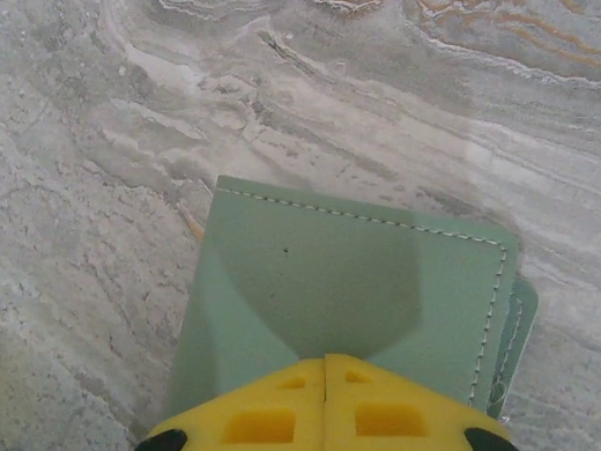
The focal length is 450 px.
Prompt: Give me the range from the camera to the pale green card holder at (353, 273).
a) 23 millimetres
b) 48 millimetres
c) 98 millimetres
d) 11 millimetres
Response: c

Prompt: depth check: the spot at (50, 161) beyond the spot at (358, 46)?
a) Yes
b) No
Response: a

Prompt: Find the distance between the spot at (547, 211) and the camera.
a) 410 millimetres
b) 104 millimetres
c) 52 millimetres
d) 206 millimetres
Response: b

